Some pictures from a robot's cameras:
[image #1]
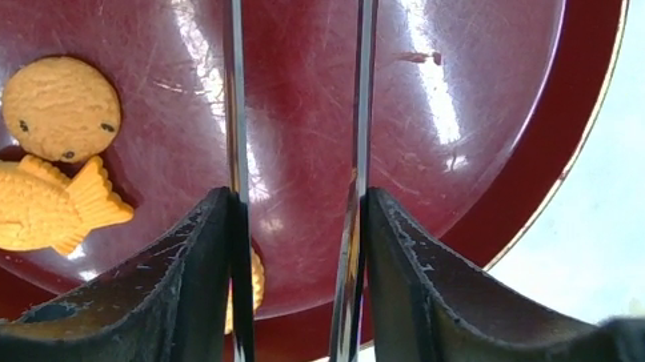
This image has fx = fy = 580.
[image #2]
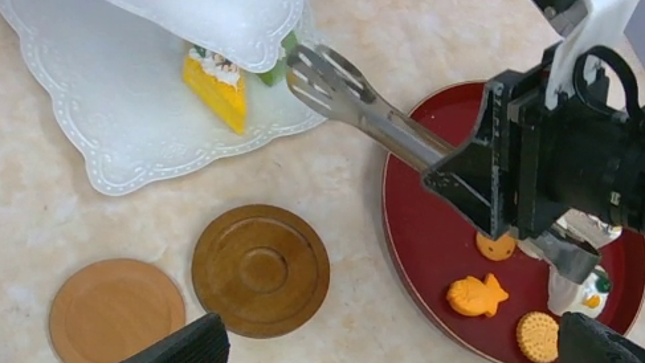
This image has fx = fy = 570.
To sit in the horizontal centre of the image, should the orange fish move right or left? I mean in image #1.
right
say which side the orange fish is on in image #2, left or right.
right
